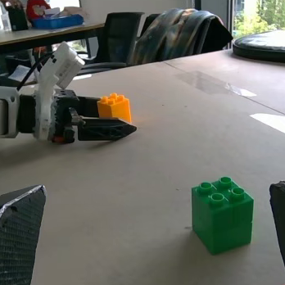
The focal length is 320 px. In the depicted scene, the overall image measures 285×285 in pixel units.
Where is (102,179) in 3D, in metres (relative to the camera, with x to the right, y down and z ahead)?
(-0.040, 0.038, 0.328)

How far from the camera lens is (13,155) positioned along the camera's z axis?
1.315ft

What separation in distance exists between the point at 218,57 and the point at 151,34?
1.314 ft

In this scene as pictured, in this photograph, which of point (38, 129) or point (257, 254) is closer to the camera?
point (257, 254)

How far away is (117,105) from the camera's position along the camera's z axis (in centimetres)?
43.0

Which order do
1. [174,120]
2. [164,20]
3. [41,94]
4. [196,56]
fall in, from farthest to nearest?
[164,20]
[196,56]
[174,120]
[41,94]

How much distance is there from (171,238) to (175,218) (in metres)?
0.024

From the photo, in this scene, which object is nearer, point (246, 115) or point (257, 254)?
point (257, 254)

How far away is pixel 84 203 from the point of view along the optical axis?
0.959 feet

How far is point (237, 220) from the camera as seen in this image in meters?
0.218

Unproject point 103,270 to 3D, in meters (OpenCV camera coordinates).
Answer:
(-0.027, 0.088, 0.217)

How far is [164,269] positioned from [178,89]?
41.4 centimetres

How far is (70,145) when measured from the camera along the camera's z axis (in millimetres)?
412

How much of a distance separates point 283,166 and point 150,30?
0.936 metres

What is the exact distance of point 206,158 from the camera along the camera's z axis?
1.134 ft

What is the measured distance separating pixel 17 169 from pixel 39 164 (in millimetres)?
25

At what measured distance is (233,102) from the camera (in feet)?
1.618

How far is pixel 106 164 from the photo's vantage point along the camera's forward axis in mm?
357

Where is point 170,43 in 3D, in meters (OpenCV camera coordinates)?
(0.092, -0.322, 1.083)

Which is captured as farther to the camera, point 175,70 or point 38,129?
point 175,70

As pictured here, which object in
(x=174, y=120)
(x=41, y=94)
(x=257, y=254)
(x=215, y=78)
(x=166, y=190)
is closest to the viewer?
(x=257, y=254)

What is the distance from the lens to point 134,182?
0.315 m

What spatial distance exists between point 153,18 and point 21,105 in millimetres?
974
